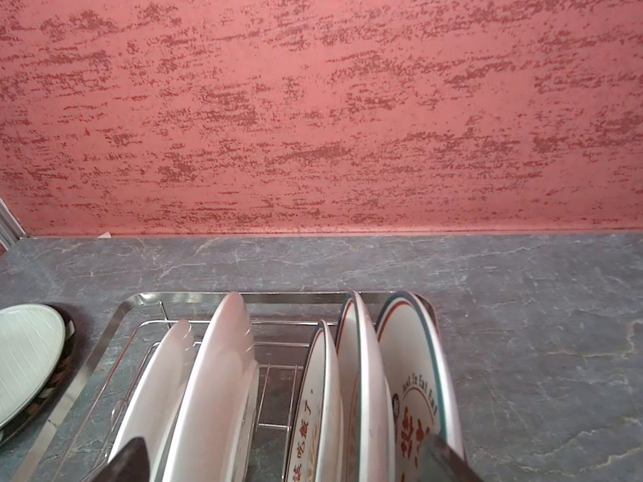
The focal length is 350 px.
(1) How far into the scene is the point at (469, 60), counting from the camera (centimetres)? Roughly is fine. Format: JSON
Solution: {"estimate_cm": 44}
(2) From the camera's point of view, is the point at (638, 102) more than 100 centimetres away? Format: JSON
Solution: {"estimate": false}
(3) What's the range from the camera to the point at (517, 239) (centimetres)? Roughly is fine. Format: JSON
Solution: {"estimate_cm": 53}
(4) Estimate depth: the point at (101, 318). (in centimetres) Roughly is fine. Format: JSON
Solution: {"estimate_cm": 48}
